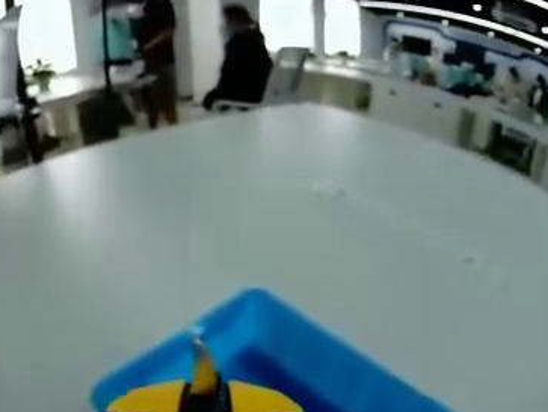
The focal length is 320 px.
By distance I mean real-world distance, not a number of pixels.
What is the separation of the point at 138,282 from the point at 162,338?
2.77 inches

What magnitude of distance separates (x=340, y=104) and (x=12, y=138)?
3.145 metres

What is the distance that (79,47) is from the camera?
304.1 centimetres

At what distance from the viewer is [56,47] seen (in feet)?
9.253

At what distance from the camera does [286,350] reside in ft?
0.626

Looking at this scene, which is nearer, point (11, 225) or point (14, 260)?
point (14, 260)

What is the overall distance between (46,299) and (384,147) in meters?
0.689

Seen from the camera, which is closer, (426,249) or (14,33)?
(426,249)

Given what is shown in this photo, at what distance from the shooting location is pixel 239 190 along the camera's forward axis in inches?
17.43

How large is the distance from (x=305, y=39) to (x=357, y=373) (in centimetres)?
541.3

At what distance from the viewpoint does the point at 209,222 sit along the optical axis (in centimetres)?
36.6

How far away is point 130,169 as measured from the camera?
0.489 meters

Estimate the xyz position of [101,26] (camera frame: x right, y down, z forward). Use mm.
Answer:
(-825, -957, 1292)

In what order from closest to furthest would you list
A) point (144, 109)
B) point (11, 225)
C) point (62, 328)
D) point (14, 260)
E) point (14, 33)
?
point (62, 328) → point (14, 260) → point (11, 225) → point (14, 33) → point (144, 109)

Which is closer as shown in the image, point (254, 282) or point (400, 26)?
point (254, 282)

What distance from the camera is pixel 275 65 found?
60.64 inches

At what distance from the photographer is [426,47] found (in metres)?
3.931

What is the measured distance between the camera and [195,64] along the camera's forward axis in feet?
11.743

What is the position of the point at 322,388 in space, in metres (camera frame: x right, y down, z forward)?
(0.036, 0.112, 0.177)

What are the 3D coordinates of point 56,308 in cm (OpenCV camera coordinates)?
(-18.5, 9.0, 22.0)

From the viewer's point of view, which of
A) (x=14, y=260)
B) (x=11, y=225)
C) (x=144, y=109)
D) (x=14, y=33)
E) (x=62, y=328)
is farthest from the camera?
(x=144, y=109)

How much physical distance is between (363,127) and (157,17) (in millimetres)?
1792

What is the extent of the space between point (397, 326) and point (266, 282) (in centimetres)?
12.5
